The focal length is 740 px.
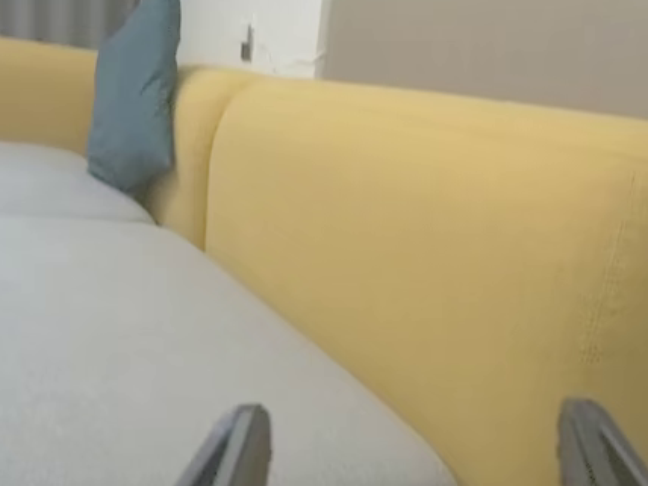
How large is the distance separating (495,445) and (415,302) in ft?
0.664

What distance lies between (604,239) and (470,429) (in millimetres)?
237

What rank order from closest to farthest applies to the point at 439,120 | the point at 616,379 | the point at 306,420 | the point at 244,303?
the point at 616,379, the point at 306,420, the point at 439,120, the point at 244,303

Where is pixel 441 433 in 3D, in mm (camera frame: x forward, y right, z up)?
(761, 124, -202)

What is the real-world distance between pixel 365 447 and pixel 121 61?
1439 millimetres

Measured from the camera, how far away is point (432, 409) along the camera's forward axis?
781mm

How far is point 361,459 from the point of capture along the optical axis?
2.134 ft

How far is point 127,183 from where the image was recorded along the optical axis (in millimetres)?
1871

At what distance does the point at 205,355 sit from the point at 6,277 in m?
0.337

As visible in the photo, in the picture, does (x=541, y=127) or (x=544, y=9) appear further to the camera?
(x=544, y=9)

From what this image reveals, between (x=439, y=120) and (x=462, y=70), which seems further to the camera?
(x=462, y=70)

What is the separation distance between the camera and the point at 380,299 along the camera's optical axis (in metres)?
0.902

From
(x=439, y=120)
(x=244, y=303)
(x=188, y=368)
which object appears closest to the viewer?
(x=188, y=368)

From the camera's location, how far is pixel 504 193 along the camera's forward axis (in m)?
0.721

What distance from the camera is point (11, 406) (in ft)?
2.115

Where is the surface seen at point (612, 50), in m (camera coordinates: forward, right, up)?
(1.023, 0.395, 0.263)

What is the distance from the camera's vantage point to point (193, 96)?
5.728ft

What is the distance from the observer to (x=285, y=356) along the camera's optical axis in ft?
2.892

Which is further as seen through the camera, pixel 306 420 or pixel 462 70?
pixel 462 70

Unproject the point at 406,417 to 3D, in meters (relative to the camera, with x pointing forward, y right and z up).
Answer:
(0.823, 0.094, -0.198)

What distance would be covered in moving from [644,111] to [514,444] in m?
0.523

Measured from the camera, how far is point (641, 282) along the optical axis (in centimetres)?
60.9

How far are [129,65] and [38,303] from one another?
105.6 centimetres
